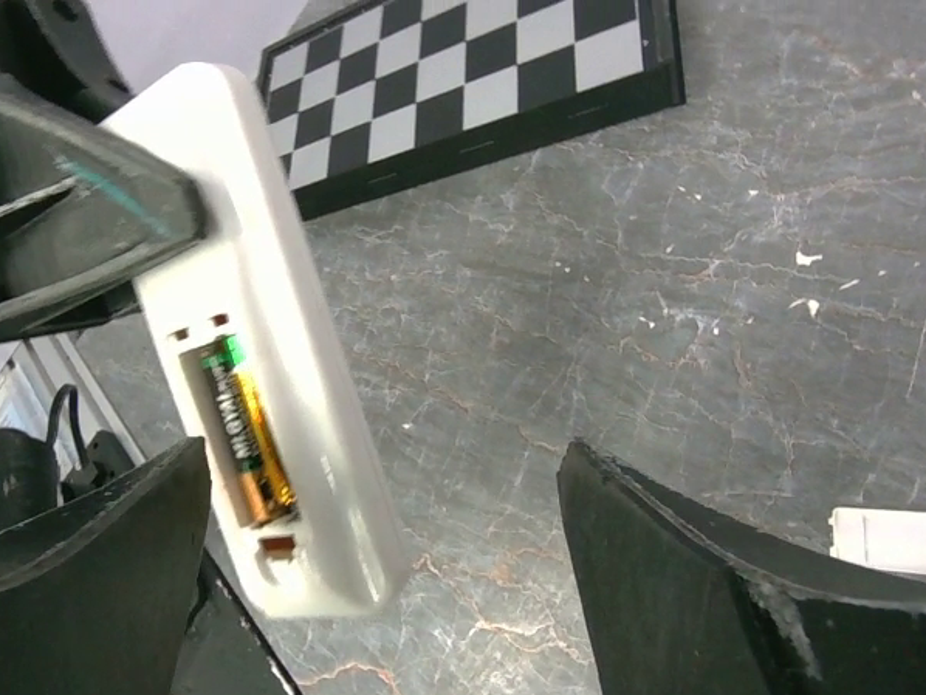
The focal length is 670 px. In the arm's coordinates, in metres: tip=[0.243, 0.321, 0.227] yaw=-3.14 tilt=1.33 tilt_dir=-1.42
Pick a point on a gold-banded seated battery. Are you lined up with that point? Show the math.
Gold-banded seated battery: at (265, 486)
Where the gripper would land, going straight down: (625, 560)
Gap right in the picture: about -0.029 m
Gap up in the picture: about -0.007 m (as if seen from straight overhead; perspective puts the point's pixel above the landing spot)
Picture right, in the arm's axes = (cos(yaw), sin(yaw)) = (cos(-3.14), sin(-3.14)) = (-1.000, -0.002)
Picture up, in the arm's axes = (-sin(yaw), cos(yaw)) = (0.002, -1.000)
Move = gap right * picture right + gap up * picture up = -0.029 * (-1.000, -0.002) + (-0.007) * (0.002, -1.000) = (0.029, 0.007) m
Target = tip + move = (0.243, 0.321) + (0.029, 0.007) = (0.272, 0.328) m
Distance to move = sqrt(0.029^2 + 0.007^2) = 0.030 m
Lined up (within 0.02 m)? 0.030 >= 0.02, so no
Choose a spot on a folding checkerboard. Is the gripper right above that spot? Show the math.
Folding checkerboard: at (420, 89)
Where the gripper would land, going straight down: (625, 560)
Gap right in the picture: about -0.082 m
Gap up in the picture: about 0.303 m
Picture right, in the arm's axes = (cos(yaw), sin(yaw)) = (cos(-3.14), sin(-3.14)) = (-1.000, -0.002)
Picture up, in the arm's axes = (-sin(yaw), cos(yaw)) = (0.002, -1.000)
Move = gap right * picture right + gap up * picture up = -0.082 * (-1.000, -0.002) + 0.303 * (0.002, -1.000) = (0.083, -0.303) m
Target = tip + move = (0.243, 0.321) + (0.083, -0.303) = (0.326, 0.018) m
Distance to move = sqrt(0.083^2 + (-0.303)^2) = 0.314 m
Lined up (within 0.02 m)? 0.314 >= 0.02, so no
